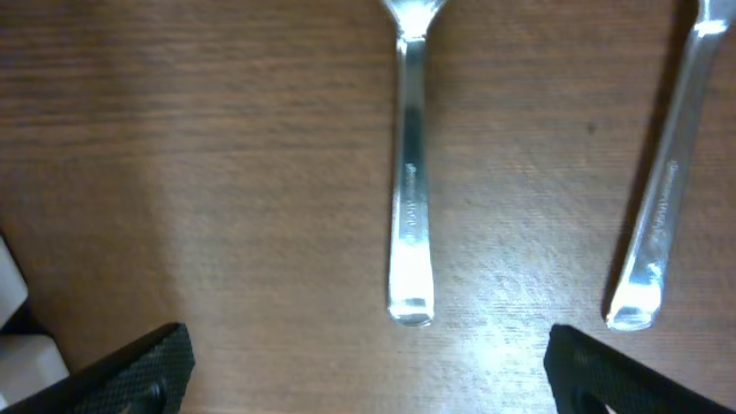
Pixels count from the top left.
**Question:** Along the approach direction, how far must the gripper still advance to reach the fork @ (639, 288)?
[A] 3.2 cm
[B] 5.4 cm
**Answer:** [B]

**Question:** What lateral offset do the fingertips have to make up to be aligned with the fork @ (639, 288)?
[A] 11.4 cm right
[B] 11.4 cm left
**Answer:** [A]

